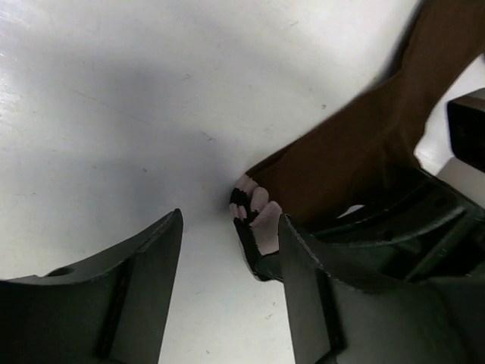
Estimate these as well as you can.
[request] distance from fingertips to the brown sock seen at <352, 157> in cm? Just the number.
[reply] 10.8
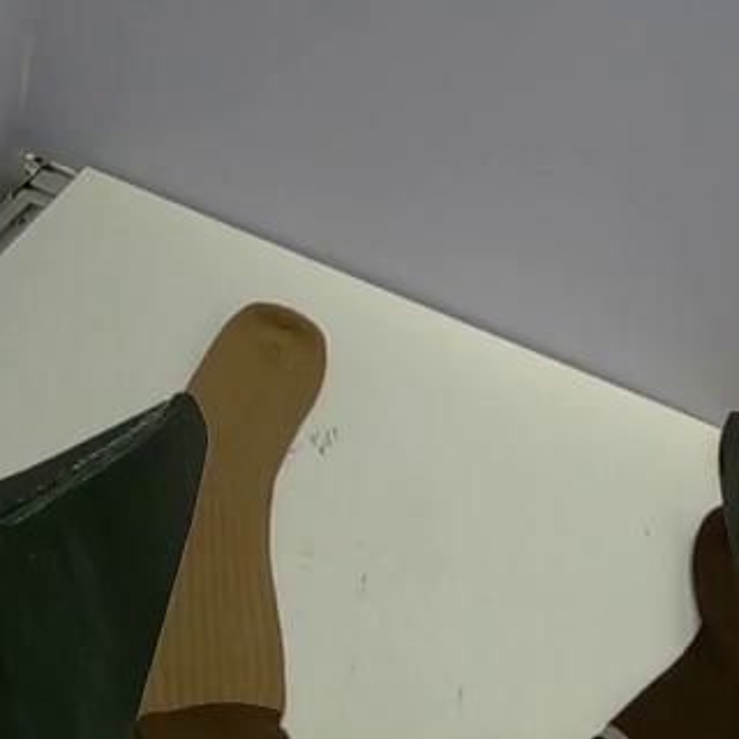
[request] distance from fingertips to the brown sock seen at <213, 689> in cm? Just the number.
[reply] 37.2
